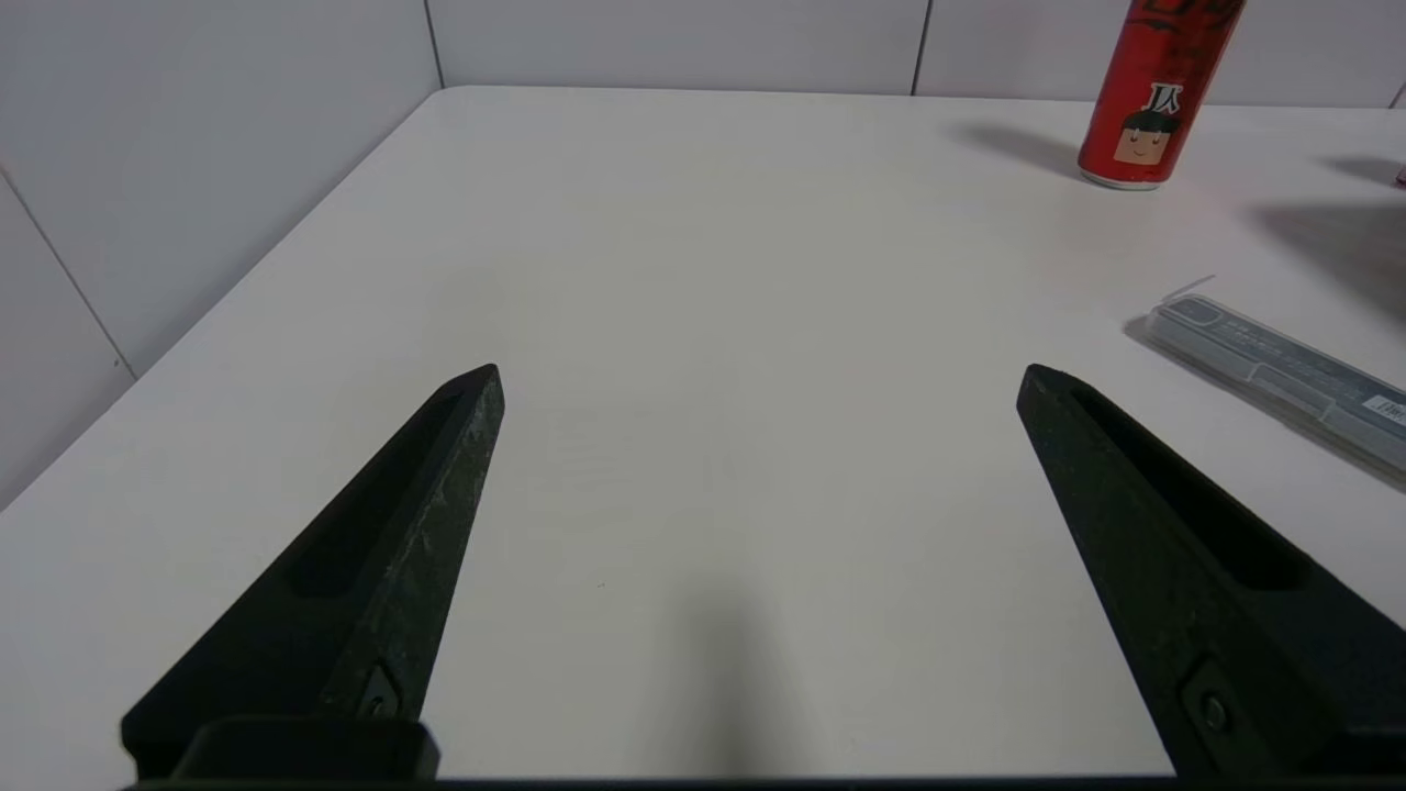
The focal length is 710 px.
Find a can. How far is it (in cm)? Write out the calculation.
Position in the image: (1173, 36)
Edges: (1110, 67), (1200, 104)
Apparent span = sqrt((1200 - 1110)^2 + (104 - 67)^2) = 97 px
Physical span ≈ 5.5 cm
Distance from the camera = focal length * physical span / apparent span = 710 * 5.5 / 97 = 40.3 cm
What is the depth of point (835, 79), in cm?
59.0
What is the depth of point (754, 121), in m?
0.531
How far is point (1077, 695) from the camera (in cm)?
19.2
